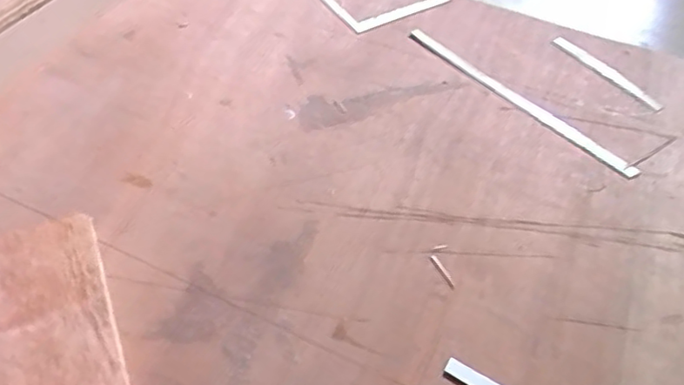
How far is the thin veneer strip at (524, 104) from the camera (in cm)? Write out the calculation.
Opposite edges: (410, 32), (636, 175)
Physical span ≈ 24.6 cm
Span in pixels = sqrt((636 - 410)^2 + (175 - 32)^2) = 267 px
Focal length ≈ 610 px
Depth = focal length * physical span / span in pixels = 610 * 24.6 / 267 = 56.2 cm
